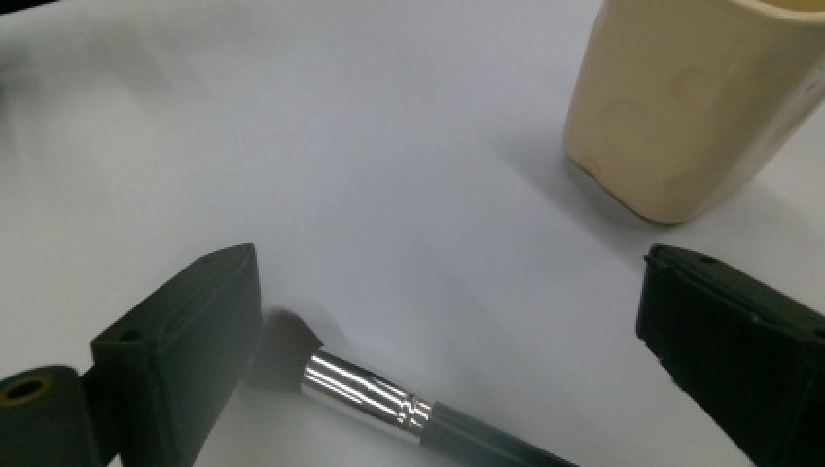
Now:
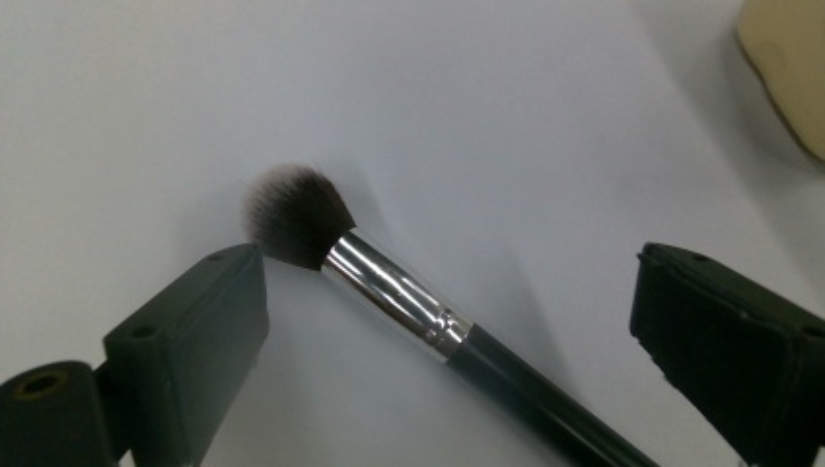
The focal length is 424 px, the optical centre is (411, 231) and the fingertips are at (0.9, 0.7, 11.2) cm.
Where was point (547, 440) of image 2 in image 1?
out of view
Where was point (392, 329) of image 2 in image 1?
[368, 426]
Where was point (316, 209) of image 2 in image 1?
[290, 337]
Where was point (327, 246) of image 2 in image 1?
[303, 365]
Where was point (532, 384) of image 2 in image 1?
[496, 440]
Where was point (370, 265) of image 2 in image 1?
[341, 372]
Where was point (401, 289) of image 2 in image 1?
[370, 385]
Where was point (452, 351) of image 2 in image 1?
[423, 429]
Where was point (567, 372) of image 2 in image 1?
[524, 428]
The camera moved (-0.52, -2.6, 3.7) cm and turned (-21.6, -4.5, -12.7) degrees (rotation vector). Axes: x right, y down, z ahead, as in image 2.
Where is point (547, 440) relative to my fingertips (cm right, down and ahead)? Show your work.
In image 1: out of view, so can't triangulate
Depth ~ 12.9 cm
Right of the camera = (x - centre x) * depth / focal length = (547 - 411) * 12.9 / 424 = 4.1 cm
Down from the camera = (y - centre y) * depth / focal length = (440 - 231) * 12.9 / 424 = 6.4 cm
Offset = (right, down, depth) - fingertips = (4.1, 6.4, 12.9) - (0.9, 0.7, 11.2) = (3.2, 5.7, 1.7) cm
Between the fingers? no
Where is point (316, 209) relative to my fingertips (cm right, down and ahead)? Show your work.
In image 1: (290, 337)
Lens distortion: small
Corrected for the turn = (290, 337) rotated by (21.6, 4.5, 12.7) degrees = (324, 151)
Disparity in y = 151 - 209 = -58 px
Pixels from centre = 151 - 231 = -80 px
Depth = (focal length * move down - pixels from centre * move ahead) / disparity = (424 * (-2.6) - (-80) * 3.7) / (-58) = (-1102.4 - (-296)) / (-58) = -806.4 / (-58) = 13.9 cm
Right of the camera = (x - centre x) * depth / focal length = (316 - 411) * 13.9 / 424 = -3.1 cm
Down from the camera = (y - centre y) * depth / focal length = (209 - 231) * 13.9 / 424 = -0.7 cm
Offset = (right, down, depth) - fingertips = (-3.1, -0.7, 13.9) - (0.9, 0.7, 11.2) = (-4.0, -1.4, 2.7) cm
Between the fingers? no
